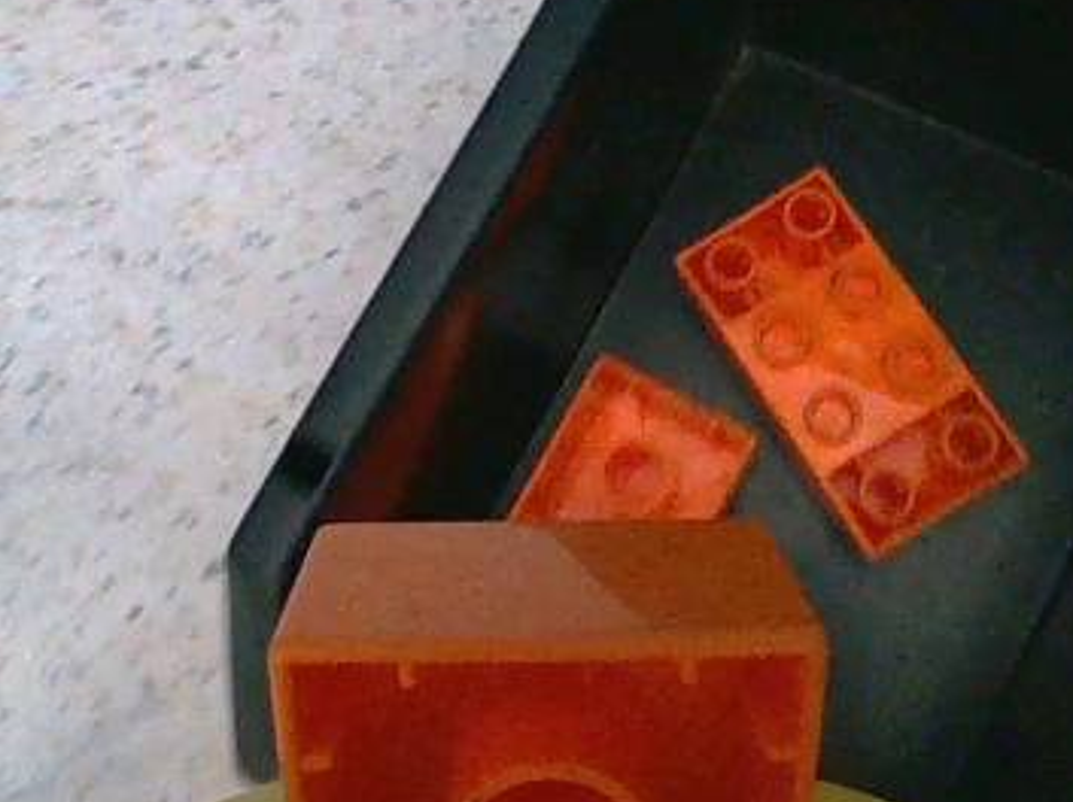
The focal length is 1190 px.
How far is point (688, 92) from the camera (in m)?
0.22
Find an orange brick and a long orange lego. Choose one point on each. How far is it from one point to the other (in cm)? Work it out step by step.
Orange brick: at (636, 451), depth ≈ 20.9 cm
Long orange lego: at (867, 384), depth ≈ 20.5 cm
Offset across the image ≈ 4.1 cm
Depth offset = 20.9 − 20.5 = 0.4 cm
Straight-line distance = √(offset across the image² + depth offset²) = √(4.1² + 0.4²) = 4.1 cm
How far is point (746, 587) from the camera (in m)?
0.07
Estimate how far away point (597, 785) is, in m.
0.07
